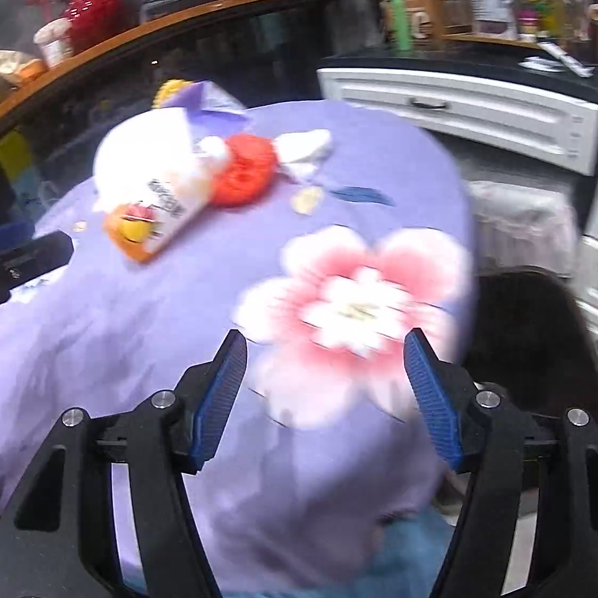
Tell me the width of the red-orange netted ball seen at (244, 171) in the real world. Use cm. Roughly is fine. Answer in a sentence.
The width of the red-orange netted ball seen at (244, 171) is 5 centimeters.

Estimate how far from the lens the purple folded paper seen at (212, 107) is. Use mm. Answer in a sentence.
In camera coordinates, the purple folded paper seen at (212, 107) has a depth of 369 millimeters.

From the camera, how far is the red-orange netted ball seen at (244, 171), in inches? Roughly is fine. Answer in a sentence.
The red-orange netted ball seen at (244, 171) has a depth from the camera of 12 inches.

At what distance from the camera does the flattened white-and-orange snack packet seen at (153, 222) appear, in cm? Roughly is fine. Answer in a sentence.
Measured from the camera, the flattened white-and-orange snack packet seen at (153, 222) is 27 centimeters away.

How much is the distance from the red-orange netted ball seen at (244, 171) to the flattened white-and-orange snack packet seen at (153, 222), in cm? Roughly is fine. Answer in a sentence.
distance from the red-orange netted ball seen at (244, 171) to the flattened white-and-orange snack packet seen at (153, 222) is roughly 10 centimeters

